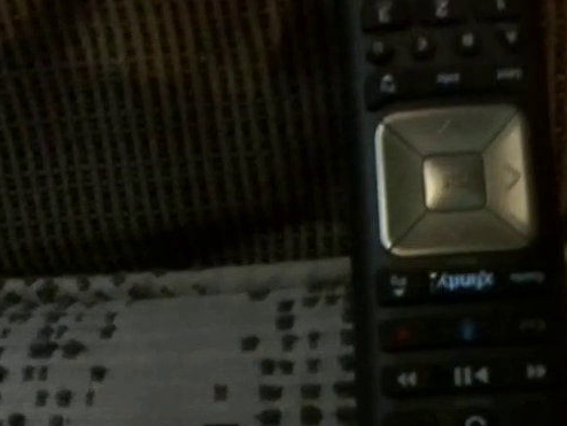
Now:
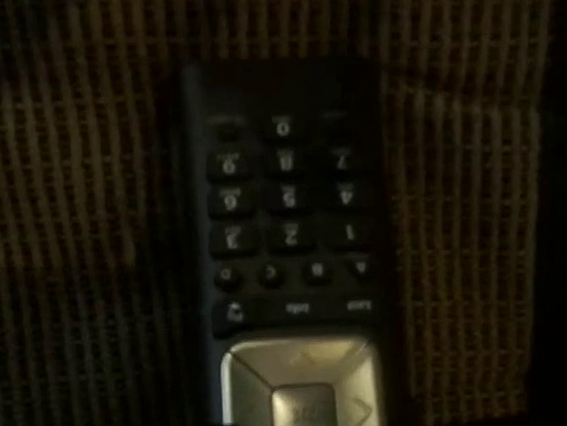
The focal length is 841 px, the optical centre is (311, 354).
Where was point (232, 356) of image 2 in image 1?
[384, 127]
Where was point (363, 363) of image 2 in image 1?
[512, 131]
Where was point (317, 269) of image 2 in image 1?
[467, 39]
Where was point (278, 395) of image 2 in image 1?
[428, 163]
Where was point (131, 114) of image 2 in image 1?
out of view
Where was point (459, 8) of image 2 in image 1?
out of view
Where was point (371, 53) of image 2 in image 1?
out of view
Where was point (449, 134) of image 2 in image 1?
out of view
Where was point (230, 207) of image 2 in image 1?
out of view
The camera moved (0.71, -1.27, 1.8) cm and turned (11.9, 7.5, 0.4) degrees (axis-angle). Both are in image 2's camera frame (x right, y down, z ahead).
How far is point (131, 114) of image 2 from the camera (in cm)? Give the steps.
In image 1: out of view, so can't triangulate
Depth by eye ~ 21.4 cm
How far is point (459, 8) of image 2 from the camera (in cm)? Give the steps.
In image 1: out of view, so can't triangulate
Depth by eye ~ 20.7 cm
